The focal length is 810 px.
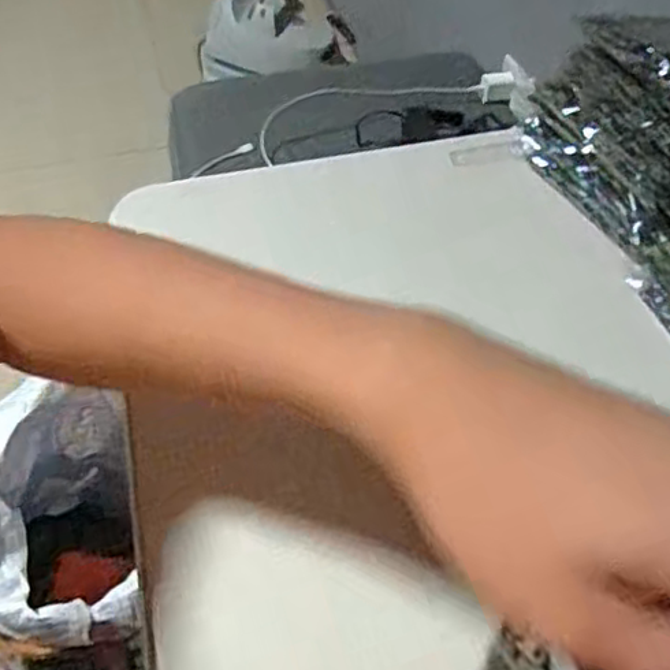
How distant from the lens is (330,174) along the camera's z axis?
0.610 meters

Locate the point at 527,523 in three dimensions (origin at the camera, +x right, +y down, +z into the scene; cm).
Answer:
(5.1, 4.9, 23.2)

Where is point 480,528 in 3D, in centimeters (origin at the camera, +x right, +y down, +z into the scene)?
(3.9, 5.2, 23.6)

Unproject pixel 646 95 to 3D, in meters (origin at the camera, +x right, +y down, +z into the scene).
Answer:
(0.190, -0.148, 0.493)

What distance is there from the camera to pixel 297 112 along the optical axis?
46.21 inches

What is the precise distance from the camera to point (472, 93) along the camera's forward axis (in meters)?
1.256

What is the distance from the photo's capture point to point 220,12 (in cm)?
160.6

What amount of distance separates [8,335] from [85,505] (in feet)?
2.707

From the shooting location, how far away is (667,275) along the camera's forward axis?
1.615ft

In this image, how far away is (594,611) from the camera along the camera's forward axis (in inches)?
8.82

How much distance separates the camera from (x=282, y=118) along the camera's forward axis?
46.36 inches

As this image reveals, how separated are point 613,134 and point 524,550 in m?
0.353

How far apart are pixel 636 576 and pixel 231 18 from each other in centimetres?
158.3

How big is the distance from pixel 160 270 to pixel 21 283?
69 mm

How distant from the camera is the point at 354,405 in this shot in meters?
0.264

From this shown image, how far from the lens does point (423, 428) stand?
0.253m
